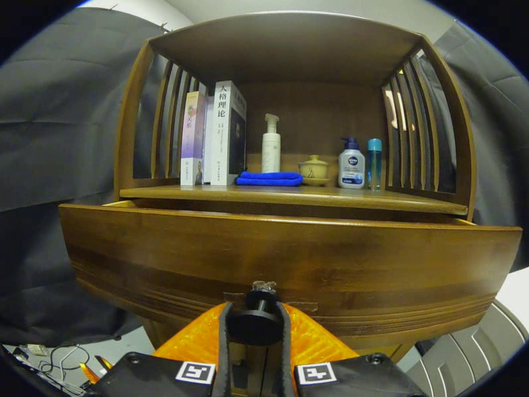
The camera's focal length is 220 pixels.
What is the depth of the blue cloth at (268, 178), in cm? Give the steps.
Physical size ~ 13.4 cm
Opposite edges: (237, 178), (302, 179)
Size in pixels = sqrt((302 - 237)**2 + (179 - 178)**2) = 65 px
Depth = focal length * physical size / size in pixels = 220 * 13.4 / 65 = 45.4 cm
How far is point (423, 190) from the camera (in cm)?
32.6
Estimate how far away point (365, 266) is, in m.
0.150
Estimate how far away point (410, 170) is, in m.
0.374
